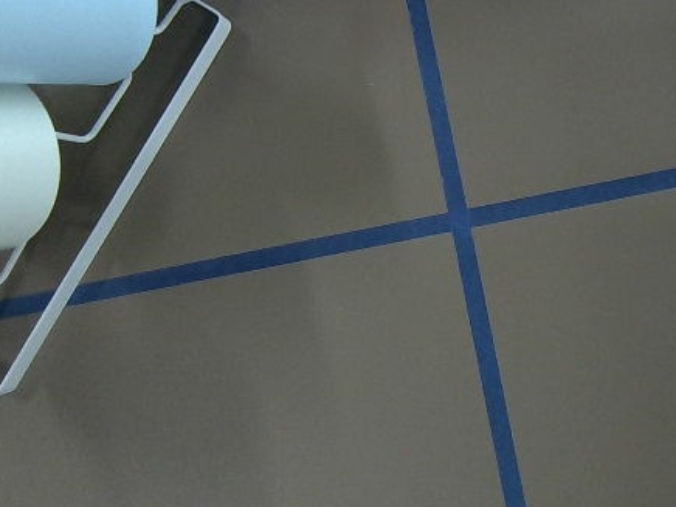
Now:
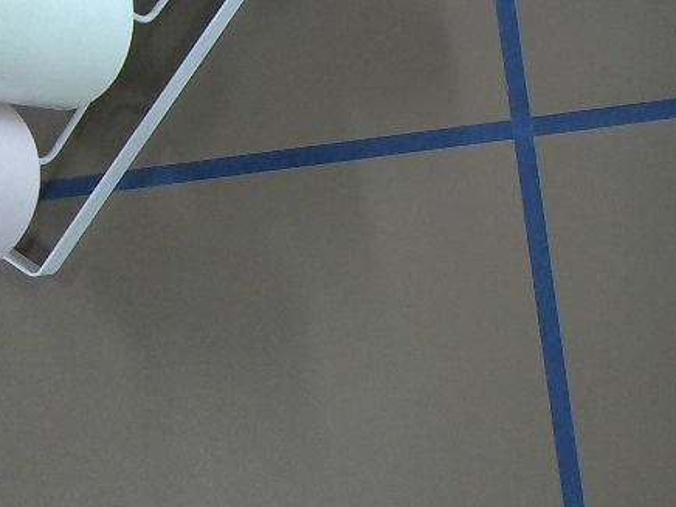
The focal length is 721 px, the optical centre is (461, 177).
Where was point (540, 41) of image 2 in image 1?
[471, 133]
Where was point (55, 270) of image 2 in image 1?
[13, 388]
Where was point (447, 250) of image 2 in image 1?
[393, 345]
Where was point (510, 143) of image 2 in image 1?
[449, 236]
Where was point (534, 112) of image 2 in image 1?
[470, 203]
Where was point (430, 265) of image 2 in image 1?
[377, 361]
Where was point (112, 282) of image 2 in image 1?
[69, 397]
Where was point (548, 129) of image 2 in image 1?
[484, 220]
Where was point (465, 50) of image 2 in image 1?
[400, 147]
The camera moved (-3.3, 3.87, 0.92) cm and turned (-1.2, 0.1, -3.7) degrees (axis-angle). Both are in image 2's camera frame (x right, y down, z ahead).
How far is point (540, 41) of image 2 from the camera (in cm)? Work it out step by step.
Same point in image 1: (471, 133)
Lens distortion: small
Corrected for the turn = (471, 133) rotated by (1.2, -0.1, 3.7) degrees = (473, 119)
Parallax in y = 119 - 41 = 78 px
Pixels from centre = 119 - 177 = -58 px
Depth = (focal length · move down - pixels from centre · move ahead) / parallax = (721 · 3.87 - (-58) · 0.92) / 78 = (2790.27 - (-53.36)) / 78 = 2843.63 / 78 = 36.5 cm
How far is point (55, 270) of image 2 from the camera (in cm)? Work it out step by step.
Same point in image 1: (13, 388)
Lens distortion: small
Corrected for the turn = (13, 388) rotated by (1.2, -0.1, 3.7) degrees = (2, 343)
Parallax in y = 343 - 270 = 73 px
Pixels from centre = 343 - 177 = 166 px
Depth = (focal length · move down - pixels from centre · move ahead) / parallax = (721 · 3.87 - 166 · 0.92) / 73 = (2790.27 - 152.72) / 73 = 2637.55 / 73 = 36.1 cm
